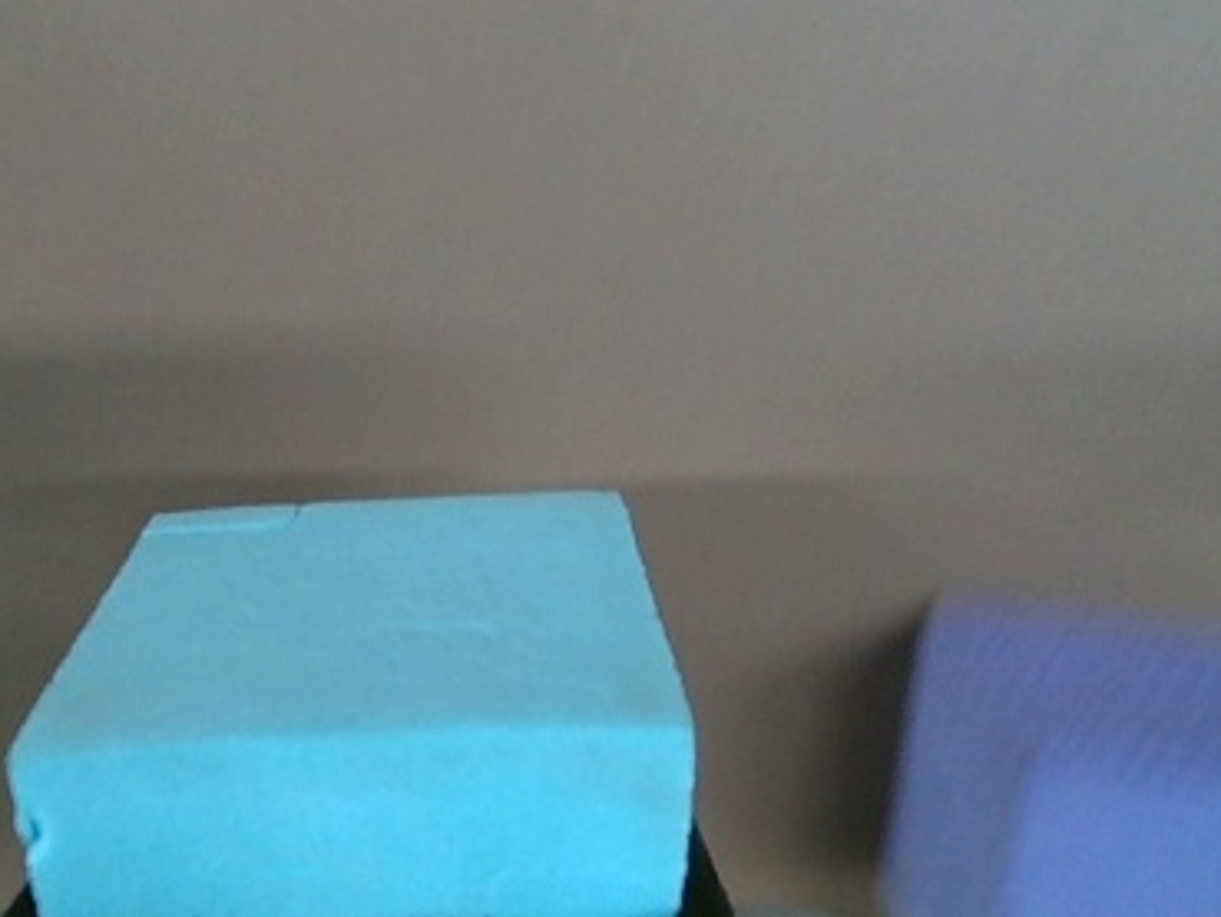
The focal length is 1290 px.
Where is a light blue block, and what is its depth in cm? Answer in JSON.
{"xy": [352, 769], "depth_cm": 11.5}
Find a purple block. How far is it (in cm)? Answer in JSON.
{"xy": [1146, 802], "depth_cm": 18.6}
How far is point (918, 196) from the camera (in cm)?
22.8
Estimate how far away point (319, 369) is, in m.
0.246
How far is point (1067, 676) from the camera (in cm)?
20.6
